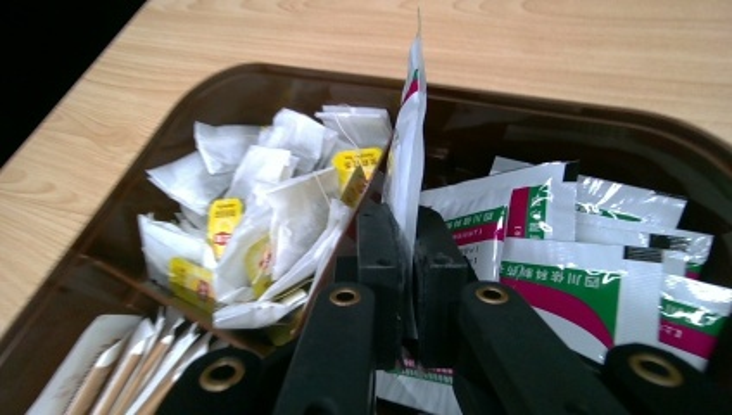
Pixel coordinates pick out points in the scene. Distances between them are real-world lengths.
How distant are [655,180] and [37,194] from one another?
0.42 m

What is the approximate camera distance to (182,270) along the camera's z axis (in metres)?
0.18

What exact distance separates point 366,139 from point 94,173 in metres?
0.25

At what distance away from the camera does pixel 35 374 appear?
0.17m

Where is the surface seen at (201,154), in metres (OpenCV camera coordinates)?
(-0.092, -0.029, 0.210)

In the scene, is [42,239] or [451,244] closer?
[451,244]

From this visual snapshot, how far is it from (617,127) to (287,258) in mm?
136

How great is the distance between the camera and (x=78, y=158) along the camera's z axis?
32.1 cm

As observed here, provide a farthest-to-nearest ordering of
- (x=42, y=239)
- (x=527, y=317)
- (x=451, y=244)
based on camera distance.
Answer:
(x=42, y=239) > (x=451, y=244) > (x=527, y=317)

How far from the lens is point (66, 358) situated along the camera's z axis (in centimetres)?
16.6

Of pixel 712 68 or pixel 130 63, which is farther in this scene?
pixel 130 63

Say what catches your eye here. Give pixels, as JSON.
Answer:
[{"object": "white sachet", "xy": [413, 130]}]

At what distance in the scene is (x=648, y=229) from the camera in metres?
0.13

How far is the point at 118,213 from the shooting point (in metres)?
0.19

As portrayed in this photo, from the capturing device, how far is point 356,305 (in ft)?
0.22

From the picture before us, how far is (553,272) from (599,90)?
0.13m

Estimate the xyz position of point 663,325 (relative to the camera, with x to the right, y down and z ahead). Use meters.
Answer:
(0.089, 0.036, 0.111)

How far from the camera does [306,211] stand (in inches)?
6.62
